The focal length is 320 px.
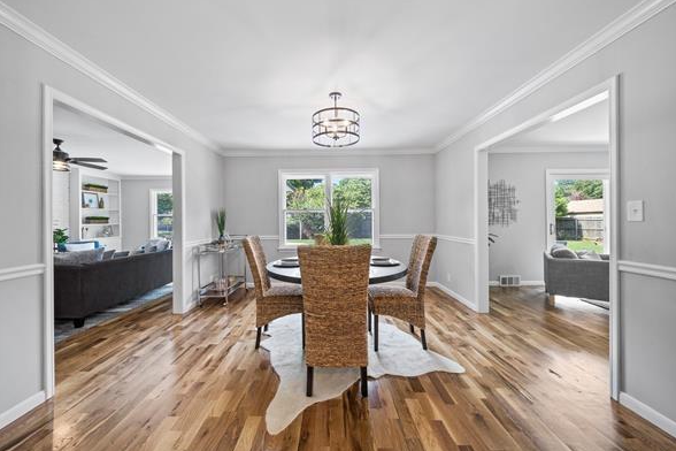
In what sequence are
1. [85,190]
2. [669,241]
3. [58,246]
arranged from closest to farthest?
[669,241] < [58,246] < [85,190]

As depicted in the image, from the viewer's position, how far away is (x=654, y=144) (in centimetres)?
189

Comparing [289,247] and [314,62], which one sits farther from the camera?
[289,247]

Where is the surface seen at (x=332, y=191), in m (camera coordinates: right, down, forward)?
(-0.10, -0.60, 5.64)

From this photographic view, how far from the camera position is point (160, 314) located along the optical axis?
4009 mm

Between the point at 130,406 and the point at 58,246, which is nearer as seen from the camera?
the point at 130,406

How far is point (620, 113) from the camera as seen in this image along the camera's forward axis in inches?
82.2

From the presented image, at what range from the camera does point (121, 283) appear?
4097 mm

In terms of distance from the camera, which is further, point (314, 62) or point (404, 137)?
point (404, 137)

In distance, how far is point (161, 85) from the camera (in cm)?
287

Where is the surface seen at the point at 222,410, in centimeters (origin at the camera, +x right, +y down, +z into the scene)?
(-72, 114, 198)

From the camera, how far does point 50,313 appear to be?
6.85ft

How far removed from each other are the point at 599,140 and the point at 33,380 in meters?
7.33

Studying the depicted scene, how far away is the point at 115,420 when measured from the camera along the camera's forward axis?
6.12 ft

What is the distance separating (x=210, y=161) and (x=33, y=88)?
303 cm

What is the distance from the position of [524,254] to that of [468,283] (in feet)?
6.80

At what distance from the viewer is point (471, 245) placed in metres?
4.28

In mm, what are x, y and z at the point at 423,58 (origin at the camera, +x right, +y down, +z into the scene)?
(645, -1269, 2428)

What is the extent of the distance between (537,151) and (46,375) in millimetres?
6918

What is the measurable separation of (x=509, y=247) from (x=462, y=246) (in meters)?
1.76

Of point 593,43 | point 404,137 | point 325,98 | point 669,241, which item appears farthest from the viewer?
point 404,137

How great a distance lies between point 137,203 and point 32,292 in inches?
280

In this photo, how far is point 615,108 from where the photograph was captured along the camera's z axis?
2.09m
